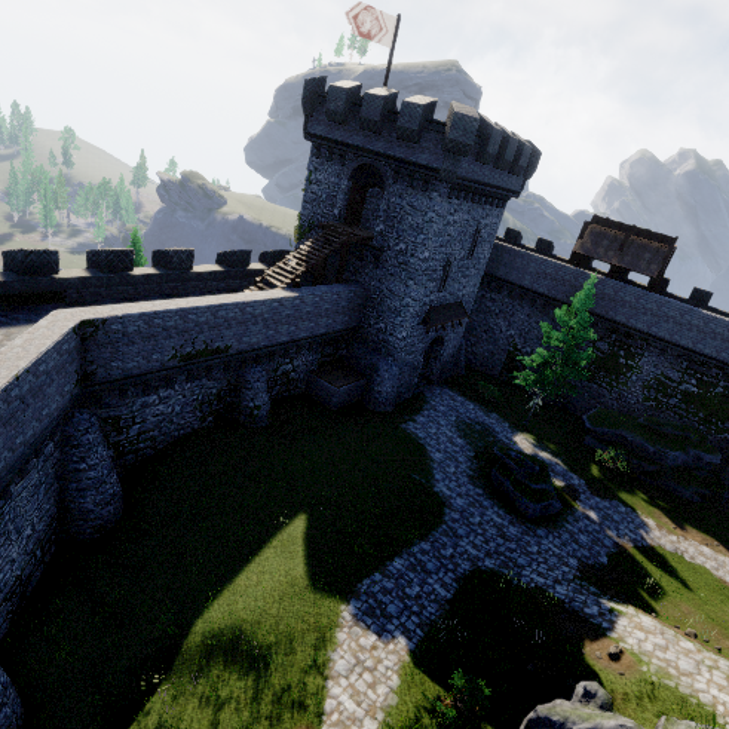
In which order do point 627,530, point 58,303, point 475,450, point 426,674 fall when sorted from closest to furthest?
1. point 426,674
2. point 58,303
3. point 627,530
4. point 475,450

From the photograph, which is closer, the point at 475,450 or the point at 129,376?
the point at 129,376

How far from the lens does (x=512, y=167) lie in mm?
29638

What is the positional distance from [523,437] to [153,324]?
74.8 feet

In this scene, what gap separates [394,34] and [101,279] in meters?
19.6

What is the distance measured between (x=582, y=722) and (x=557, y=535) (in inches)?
411

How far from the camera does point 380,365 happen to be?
2954 centimetres

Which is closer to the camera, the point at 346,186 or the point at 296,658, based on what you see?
the point at 296,658

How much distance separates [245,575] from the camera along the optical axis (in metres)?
17.3

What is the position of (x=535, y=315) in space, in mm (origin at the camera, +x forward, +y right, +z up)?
(37710, 13856, 3947)

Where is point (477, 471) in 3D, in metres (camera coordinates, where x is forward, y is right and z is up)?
(25.66, 6.27, -5.90)

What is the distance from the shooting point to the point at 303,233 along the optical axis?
31990mm

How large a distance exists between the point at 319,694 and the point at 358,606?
310 cm

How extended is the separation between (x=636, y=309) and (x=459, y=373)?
1359 centimetres

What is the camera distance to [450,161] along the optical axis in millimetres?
24567

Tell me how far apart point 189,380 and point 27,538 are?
8285mm

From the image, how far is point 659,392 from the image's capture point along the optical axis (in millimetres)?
33242

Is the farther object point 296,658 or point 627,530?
point 627,530

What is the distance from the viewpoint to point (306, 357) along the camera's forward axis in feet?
93.3

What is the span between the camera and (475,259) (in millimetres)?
32827

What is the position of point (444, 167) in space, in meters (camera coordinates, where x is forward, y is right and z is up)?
(24.65, 4.20, 10.16)

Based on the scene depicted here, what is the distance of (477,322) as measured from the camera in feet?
134

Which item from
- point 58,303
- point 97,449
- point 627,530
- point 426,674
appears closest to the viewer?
point 426,674
